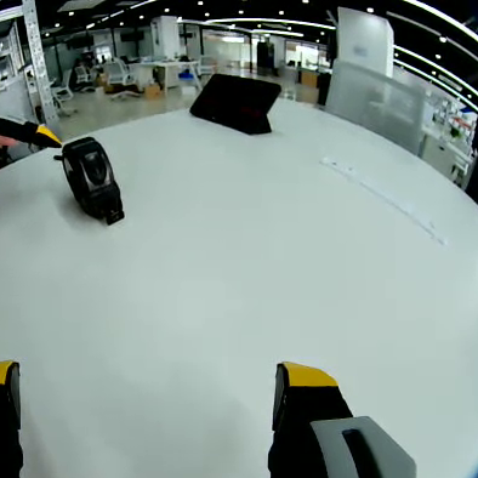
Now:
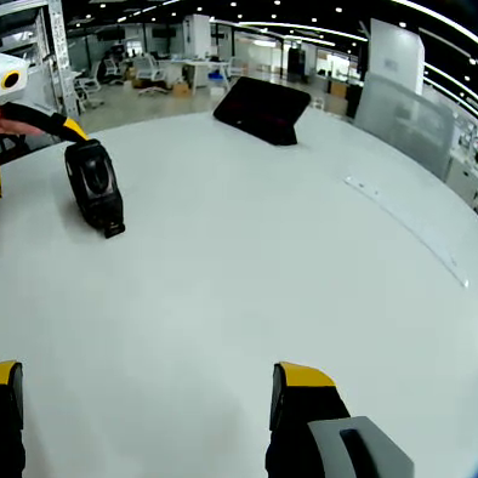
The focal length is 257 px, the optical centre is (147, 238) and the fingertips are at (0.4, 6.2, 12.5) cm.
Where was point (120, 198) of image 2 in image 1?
[118, 188]
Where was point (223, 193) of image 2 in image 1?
[209, 179]
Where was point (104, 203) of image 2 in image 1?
[104, 193]
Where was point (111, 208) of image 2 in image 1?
[110, 197]
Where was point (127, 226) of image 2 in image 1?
[126, 214]
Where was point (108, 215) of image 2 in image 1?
[108, 204]
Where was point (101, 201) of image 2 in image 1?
[101, 192]
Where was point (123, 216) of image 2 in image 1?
[121, 204]
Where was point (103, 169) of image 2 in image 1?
[101, 162]
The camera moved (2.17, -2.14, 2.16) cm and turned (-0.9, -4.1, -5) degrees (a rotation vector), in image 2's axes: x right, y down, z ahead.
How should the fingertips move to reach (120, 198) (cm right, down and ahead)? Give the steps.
In image 1: (118, 188)
Lens distortion: small
With the camera's turn undone = (118, 188) rotated by (0.9, 4.1, 5) degrees = (141, 183)
Disparity in x = 141 − 120 = 21 px
Pixels from centre = 141 − 147 = -6 px
Depth = (focal length × move right − pixels from centre × move ahead) ÷ disparity = (257 × 2.17 − (-6) × 2.16) ÷ 21 = (557.69 − (-12.96)) ÷ 21 = 570.65 ÷ 21 = 27.2 cm
Right of the camera = (x − centre x) × depth ÷ focal length = (120 − 147) × 27.2 ÷ 257 = -2.9 cm
Down from the camera = (y − centre y) × depth ÷ focal length = (198 − 238) × 27.2 ÷ 257 = -4.2 cm
From the fingertips = (right, down, depth) − fingertips = (-2.9, -4.2, 27.2) − (0.4, 6.2, 12.5) = (-3.3, -10.4, 14.7) cm
Between the fingers? no
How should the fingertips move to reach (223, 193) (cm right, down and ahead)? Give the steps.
In image 1: (209, 179)
Lens distortion: small
With the camera's turn undone = (209, 179) rotated by (0.9, 4.1, 5) degrees = (234, 180)
Disparity in y = 180 − 193 = -13 px
Pixels from centre = 180 − 238 = -58 px
Depth = (focal length × move down − pixels from centre × move ahead) ÷ disparity = (257 × (-2.14) − (-58) × 2.16) ÷ (-13) = (-549.98 − (-125.28)) ÷ (-13) = -424.7 ÷ (-13) = 32.7 cm
Right of the camera ≈ 10.1 cm
Down from the camera ≈ -5.9 cm
From the fingertips = (right, down, depth) − fingertips = (10.1, -5.9, 32.7) − (0.4, 6.2, 12.5) = (9.7, -12.1, 20.2) cm
Between the fingers? no
